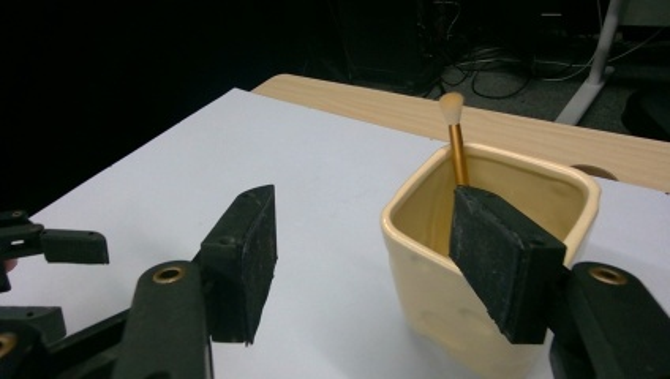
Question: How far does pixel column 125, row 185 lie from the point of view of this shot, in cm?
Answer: ~46.9 centimeters.

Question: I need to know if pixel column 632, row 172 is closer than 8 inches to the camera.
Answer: No.

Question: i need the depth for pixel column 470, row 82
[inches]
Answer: ~64.9 inches.

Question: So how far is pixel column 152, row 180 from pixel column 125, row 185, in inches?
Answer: ~1.6 inches.

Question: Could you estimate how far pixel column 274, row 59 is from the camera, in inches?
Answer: ~62.9 inches.

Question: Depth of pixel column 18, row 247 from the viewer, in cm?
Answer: ~22.3 centimeters.

